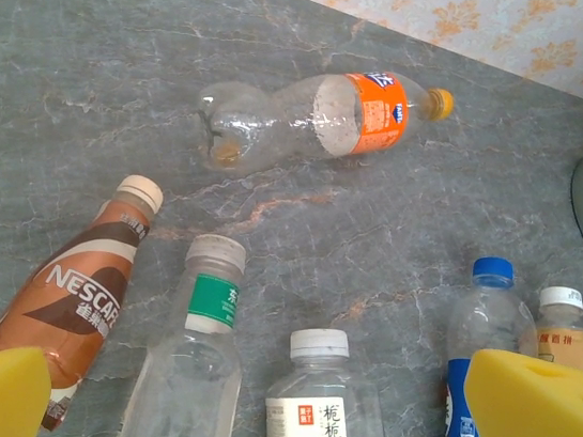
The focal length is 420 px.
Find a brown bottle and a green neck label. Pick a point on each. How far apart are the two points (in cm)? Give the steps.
Brown bottle: pixel (65, 309), depth ≈ 22.4 cm
Green neck label: pixel (215, 295), depth ≈ 26.3 cm
Gap across the image ≈ 7.7 cm
Depth gap = 26.3 - 22.4 = 3.9 cm
Straight-line distance = √(gap across the image² + depth gap²) = √(7.7² + 3.9²) = 8.6 cm
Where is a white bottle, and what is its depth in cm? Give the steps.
Location: (324, 423)
Edge pixels: (266, 399), (378, 399)
Size in the image = 378 - 266 = 112 px
True size ≈ 7.3 cm
Depth = focal length × true size / size in the image = 420 × 7.3 / 112 = 27.4 cm
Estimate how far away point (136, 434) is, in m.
0.21
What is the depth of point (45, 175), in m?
0.31
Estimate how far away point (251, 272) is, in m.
0.33
